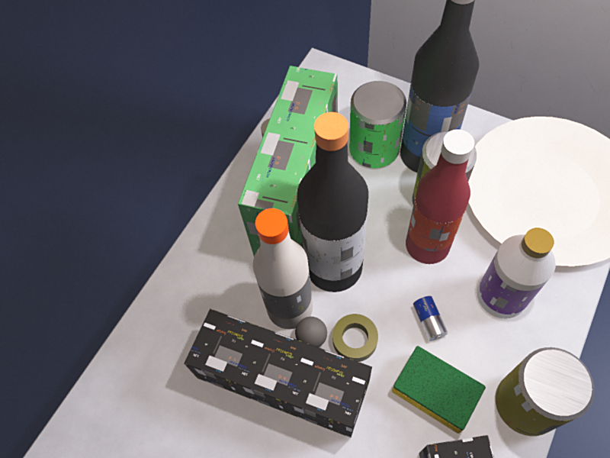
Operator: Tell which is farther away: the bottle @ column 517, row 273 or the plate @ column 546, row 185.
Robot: the plate
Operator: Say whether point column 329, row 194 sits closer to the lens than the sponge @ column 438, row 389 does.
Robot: yep
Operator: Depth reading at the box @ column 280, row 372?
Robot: 25.3 inches
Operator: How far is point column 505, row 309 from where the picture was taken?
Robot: 27.7 inches
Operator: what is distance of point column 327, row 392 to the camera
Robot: 24.7 inches
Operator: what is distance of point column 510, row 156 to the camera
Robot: 32.8 inches
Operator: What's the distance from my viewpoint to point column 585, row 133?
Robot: 32.6 inches
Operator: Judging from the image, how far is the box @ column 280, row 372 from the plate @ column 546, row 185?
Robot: 18.1 inches
